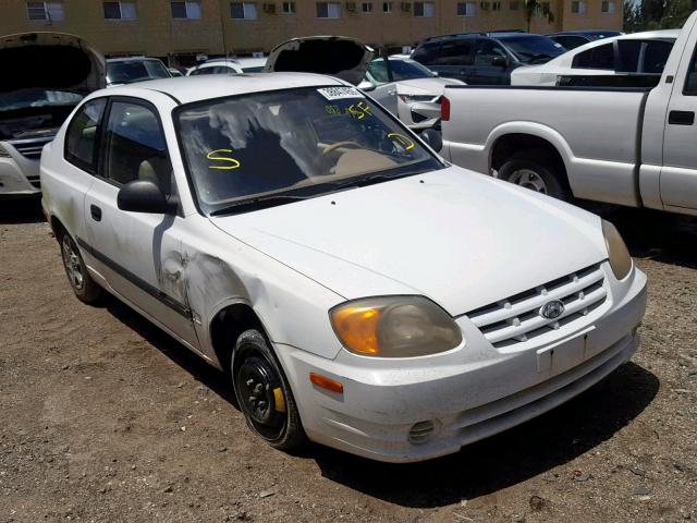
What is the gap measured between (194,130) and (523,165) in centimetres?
334

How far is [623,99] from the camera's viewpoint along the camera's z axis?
5.39m

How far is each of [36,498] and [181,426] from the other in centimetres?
75

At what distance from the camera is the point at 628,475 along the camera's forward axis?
2977 mm

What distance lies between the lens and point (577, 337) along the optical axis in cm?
294

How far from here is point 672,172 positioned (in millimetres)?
5176

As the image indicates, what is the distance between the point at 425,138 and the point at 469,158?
1860mm

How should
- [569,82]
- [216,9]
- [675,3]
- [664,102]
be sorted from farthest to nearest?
[675,3] → [216,9] → [569,82] → [664,102]

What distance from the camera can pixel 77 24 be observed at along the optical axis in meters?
37.7

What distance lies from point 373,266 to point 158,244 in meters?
1.33

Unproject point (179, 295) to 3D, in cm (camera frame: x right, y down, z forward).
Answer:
(-86, 17, 367)

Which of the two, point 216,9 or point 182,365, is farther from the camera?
point 216,9

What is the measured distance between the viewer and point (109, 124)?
15.2 ft

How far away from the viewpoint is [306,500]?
118 inches

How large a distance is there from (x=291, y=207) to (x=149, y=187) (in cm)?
72

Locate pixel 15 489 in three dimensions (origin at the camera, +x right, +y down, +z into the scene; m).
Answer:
(-1.49, 1.02, 3.24)

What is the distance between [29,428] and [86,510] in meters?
0.91

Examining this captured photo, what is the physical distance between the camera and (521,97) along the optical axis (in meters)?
6.09

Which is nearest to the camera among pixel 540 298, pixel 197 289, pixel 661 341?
pixel 540 298

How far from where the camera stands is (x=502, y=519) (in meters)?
2.79

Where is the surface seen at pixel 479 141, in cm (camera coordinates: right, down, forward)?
(118, -108, 652)

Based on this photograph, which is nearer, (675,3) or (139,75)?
(139,75)

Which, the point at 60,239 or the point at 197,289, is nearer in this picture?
the point at 197,289
